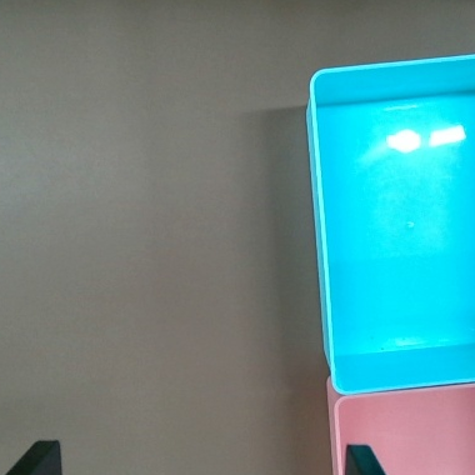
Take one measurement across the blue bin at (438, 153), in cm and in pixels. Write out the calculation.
Physical size ~ 32.3 cm
Edges: (433, 59), (457, 383)
Size in the image = sqrt((457 - 433)**2 + (383 - 59)**2) = 325 px
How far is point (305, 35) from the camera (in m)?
0.542
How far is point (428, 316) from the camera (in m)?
0.587
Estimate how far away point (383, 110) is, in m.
0.555
